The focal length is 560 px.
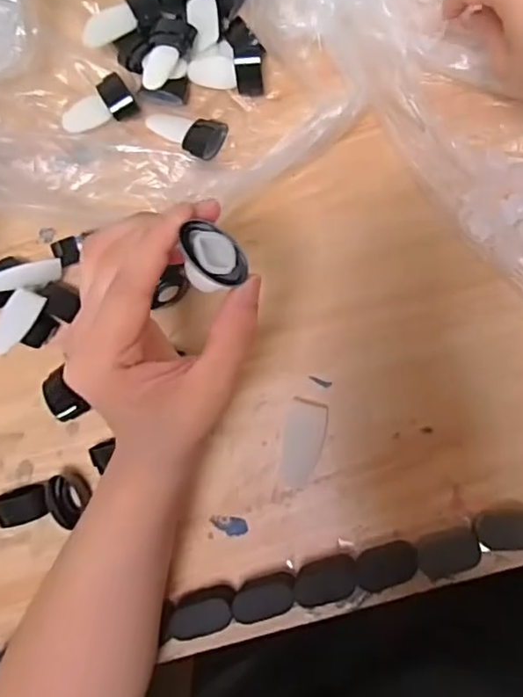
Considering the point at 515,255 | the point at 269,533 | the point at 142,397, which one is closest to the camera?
the point at 142,397

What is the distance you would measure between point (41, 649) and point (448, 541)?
0.738 ft

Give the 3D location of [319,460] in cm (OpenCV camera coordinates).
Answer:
(4.0, 6.8, 36.7)

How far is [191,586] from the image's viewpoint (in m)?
0.383

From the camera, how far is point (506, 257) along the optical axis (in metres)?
0.336

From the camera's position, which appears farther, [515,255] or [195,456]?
[195,456]

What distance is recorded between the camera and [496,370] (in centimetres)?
34.1

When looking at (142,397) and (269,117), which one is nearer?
(142,397)

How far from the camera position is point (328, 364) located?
36.7 cm

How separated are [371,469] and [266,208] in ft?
0.606

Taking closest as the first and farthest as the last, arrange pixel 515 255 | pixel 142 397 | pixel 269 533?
pixel 142 397, pixel 515 255, pixel 269 533

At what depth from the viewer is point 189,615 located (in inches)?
14.18

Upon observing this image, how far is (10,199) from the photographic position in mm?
393

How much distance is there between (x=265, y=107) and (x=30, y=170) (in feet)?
0.540

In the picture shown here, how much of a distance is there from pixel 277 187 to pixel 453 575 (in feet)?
0.882

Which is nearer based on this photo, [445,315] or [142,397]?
[142,397]

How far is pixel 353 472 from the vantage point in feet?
1.194

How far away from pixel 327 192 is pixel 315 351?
0.356ft

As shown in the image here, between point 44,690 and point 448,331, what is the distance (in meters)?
0.287

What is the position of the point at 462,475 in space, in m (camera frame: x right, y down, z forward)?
(0.127, 0.077, 0.348)

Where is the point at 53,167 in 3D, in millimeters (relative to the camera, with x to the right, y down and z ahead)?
(-139, -126, 389)

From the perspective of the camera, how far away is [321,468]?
36.7 centimetres

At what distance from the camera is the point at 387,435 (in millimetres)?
360
